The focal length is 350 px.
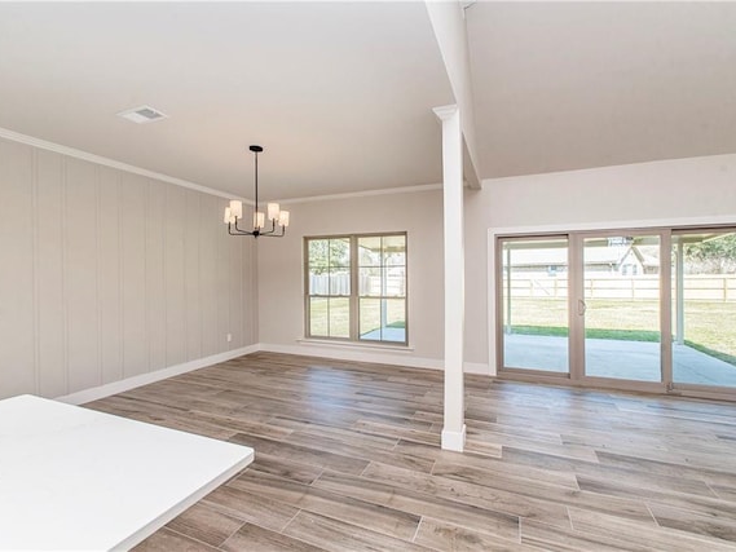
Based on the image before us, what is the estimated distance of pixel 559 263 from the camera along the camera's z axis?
464 centimetres

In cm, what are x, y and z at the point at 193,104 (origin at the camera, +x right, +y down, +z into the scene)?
(-139, -137, 280)

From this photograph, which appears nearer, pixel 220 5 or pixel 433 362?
pixel 220 5

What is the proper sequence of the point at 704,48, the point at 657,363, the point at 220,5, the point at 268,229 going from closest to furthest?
the point at 220,5
the point at 704,48
the point at 657,363
the point at 268,229

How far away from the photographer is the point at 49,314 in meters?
3.54

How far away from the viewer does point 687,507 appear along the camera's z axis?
2.14m

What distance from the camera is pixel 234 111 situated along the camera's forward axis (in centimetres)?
293

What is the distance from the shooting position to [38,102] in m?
2.75

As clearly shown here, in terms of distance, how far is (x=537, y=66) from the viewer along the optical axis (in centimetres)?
312

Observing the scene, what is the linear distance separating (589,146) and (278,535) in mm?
4603

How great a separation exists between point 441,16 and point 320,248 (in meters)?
4.36

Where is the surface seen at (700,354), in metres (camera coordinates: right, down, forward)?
(3.82, 0.91, 4.13)

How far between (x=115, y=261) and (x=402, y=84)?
3.79 meters

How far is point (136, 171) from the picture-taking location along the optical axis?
434 cm

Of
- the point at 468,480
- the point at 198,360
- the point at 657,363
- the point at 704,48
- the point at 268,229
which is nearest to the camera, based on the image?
the point at 468,480

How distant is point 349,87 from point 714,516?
3510 mm

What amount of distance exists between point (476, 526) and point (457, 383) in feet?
3.23

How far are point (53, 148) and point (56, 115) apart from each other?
0.83 m

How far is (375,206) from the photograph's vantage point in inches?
222

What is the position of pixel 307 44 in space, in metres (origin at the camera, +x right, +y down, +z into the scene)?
(-0.36, -1.37, 2.10)

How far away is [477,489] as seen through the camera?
230 centimetres

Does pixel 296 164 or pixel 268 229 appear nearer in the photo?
pixel 296 164

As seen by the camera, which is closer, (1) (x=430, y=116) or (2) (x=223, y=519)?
(2) (x=223, y=519)
